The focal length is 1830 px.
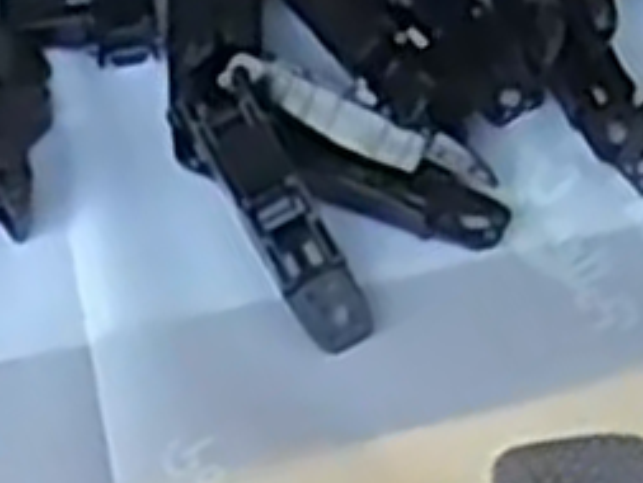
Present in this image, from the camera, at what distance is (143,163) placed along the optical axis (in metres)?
0.414

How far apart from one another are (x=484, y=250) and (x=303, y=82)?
0.181 feet

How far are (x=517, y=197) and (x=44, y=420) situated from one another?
0.380 feet

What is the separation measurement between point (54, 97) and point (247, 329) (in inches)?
3.13

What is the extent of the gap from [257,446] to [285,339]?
1.03 inches

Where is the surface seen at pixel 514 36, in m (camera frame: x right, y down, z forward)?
(0.044, -0.046, 0.414)

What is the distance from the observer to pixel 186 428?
1.245 feet

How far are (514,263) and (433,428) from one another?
0.151 ft

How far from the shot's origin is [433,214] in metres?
0.403

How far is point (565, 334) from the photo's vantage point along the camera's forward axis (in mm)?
388

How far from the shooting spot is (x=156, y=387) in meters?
0.385

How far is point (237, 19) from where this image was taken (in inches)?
16.25

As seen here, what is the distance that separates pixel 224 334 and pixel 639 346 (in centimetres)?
8.7

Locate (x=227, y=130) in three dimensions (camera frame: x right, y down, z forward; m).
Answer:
(-0.021, -0.024, 0.400)

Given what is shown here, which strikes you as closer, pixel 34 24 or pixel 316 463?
pixel 316 463

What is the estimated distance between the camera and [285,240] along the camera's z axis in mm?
393

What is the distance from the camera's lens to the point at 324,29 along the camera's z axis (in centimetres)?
40.9

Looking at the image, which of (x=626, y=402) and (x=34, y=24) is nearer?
(x=626, y=402)

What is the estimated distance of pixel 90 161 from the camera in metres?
0.416

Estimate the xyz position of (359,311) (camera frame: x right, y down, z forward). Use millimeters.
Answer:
(8, 15, 392)
